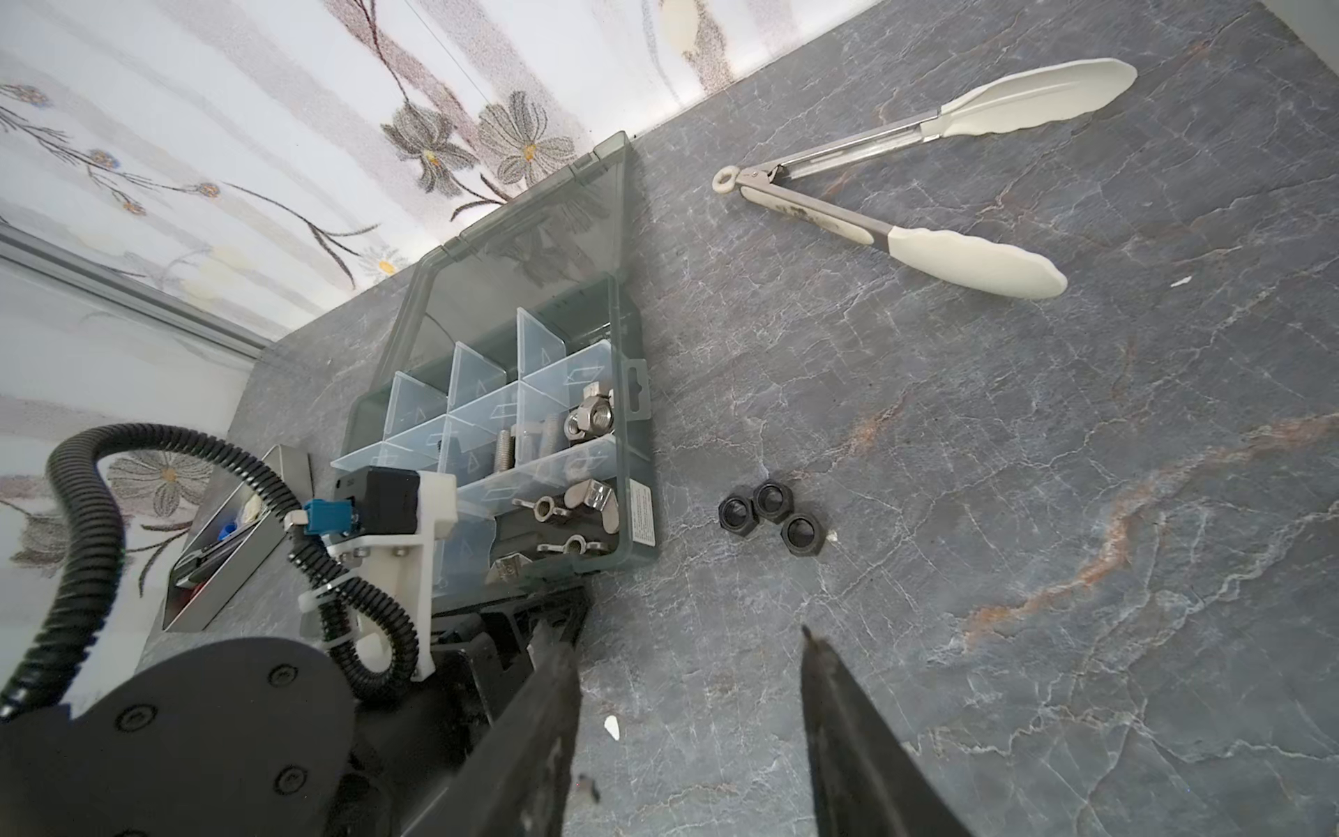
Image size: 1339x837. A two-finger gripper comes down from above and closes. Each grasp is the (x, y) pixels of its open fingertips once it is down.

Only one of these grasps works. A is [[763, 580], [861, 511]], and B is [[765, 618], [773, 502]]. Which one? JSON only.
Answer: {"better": "A", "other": "finger_hits_object"}

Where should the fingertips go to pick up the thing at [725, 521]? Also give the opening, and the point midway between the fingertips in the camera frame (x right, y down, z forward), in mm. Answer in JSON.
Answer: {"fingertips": [[762, 559], [788, 468]], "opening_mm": 51, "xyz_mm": [51, 60, 272]}

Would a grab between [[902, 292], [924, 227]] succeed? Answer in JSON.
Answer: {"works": true}

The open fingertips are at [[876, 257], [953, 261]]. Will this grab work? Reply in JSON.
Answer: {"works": false, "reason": "too_narrow"}

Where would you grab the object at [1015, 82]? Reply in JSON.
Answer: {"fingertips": [[838, 276], [892, 208]]}

